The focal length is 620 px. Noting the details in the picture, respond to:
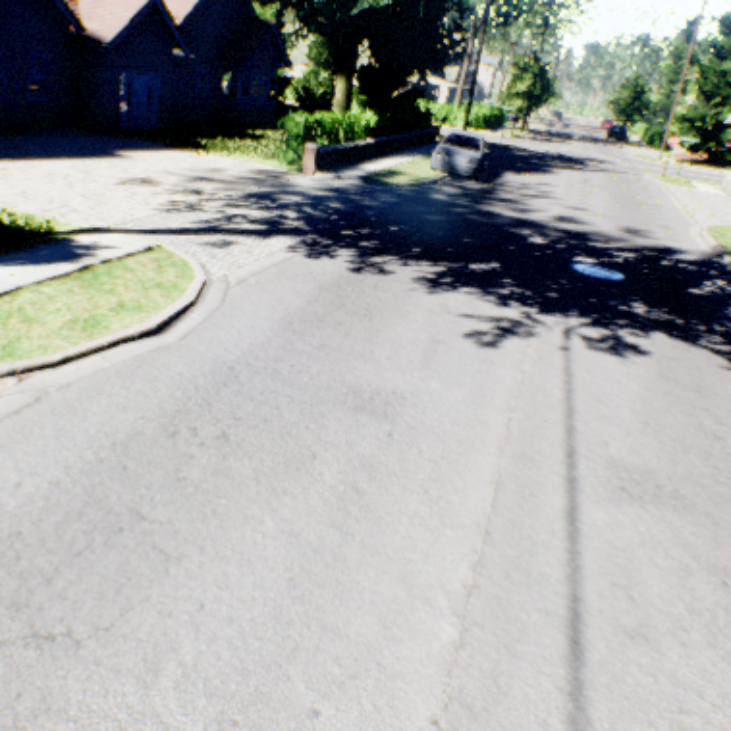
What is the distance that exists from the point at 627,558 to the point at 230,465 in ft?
11.1

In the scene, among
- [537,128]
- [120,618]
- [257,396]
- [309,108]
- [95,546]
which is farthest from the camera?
[537,128]

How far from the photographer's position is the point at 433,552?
5073 mm

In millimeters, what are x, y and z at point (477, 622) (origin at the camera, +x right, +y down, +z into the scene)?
(752, 1692, 4554)

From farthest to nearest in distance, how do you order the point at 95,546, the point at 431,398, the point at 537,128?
the point at 537,128 > the point at 431,398 > the point at 95,546

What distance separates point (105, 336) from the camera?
723 centimetres

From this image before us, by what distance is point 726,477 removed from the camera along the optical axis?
22.1 feet

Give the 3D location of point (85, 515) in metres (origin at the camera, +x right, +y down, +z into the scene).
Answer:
(-2.11, 1.09, 4.83)

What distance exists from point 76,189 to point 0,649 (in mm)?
12211

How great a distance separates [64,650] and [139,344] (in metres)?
4.11

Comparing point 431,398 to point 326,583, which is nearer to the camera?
point 326,583

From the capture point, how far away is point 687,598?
5.08 meters

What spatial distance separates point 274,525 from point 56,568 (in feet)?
5.03

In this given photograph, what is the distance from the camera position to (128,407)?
242 inches

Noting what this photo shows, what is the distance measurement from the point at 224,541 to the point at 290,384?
98.3 inches

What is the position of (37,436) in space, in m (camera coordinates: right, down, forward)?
(-2.90, 0.59, 5.55)

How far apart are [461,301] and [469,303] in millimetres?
132

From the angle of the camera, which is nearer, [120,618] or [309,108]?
[120,618]

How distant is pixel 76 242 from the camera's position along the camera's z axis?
33.1 feet

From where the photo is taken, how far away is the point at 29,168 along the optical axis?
1489 cm

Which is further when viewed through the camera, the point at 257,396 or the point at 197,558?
the point at 257,396

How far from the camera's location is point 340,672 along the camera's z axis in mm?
4062

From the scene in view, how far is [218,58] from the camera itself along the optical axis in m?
29.3
